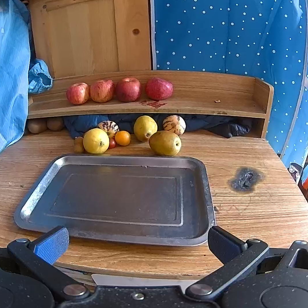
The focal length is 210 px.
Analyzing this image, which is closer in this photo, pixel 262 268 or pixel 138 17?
pixel 262 268

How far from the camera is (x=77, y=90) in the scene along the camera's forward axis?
0.507 metres

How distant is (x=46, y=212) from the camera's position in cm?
30.6

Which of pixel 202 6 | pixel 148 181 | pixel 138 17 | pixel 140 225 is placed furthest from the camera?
pixel 138 17

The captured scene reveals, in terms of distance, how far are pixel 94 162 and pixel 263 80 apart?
1.550ft

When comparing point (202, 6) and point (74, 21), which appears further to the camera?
point (74, 21)

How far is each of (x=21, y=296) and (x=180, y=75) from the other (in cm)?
57.6

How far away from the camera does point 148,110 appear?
0.498 meters

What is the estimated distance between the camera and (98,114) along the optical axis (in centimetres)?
51.3

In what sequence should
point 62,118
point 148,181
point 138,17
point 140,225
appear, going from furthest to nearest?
point 62,118, point 138,17, point 148,181, point 140,225

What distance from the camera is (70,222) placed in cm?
29.2

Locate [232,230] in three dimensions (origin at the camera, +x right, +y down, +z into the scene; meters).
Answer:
(0.113, 0.105, 0.276)

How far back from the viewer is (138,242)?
0.813 feet

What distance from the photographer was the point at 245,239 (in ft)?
0.856

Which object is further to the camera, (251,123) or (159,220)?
(251,123)

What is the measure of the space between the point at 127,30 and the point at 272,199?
515mm

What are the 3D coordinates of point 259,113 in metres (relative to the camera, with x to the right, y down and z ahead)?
(0.257, -0.102, 0.478)

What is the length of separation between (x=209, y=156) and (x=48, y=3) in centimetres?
60.7

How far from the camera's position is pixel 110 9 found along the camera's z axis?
1.560 ft

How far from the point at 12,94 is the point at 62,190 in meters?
0.331

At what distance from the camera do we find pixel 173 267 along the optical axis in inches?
9.13

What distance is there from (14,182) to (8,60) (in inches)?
14.34

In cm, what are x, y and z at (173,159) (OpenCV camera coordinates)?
(3.6, 1.0, 40.8)
